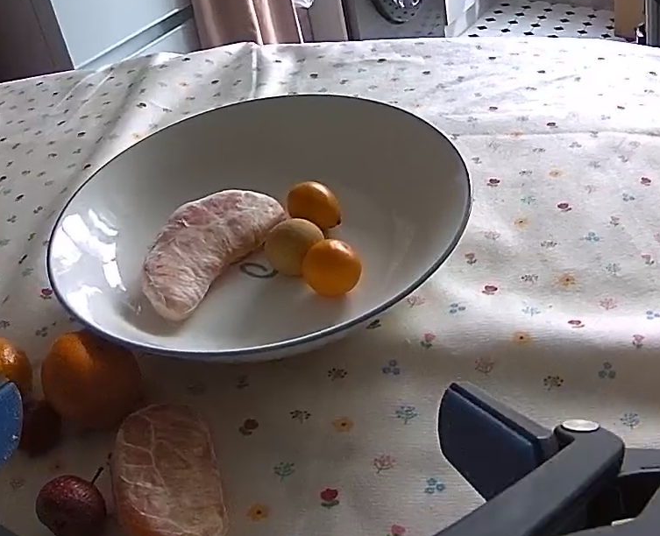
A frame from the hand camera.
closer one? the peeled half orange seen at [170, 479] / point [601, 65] The peeled half orange seen at [170, 479]
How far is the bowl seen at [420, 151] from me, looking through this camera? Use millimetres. 337 millimetres
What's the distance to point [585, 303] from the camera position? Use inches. 11.0 inches
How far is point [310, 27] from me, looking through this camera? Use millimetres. 1664 millimetres
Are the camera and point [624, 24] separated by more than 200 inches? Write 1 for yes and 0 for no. 0
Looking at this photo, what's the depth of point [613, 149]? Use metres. 0.365 metres
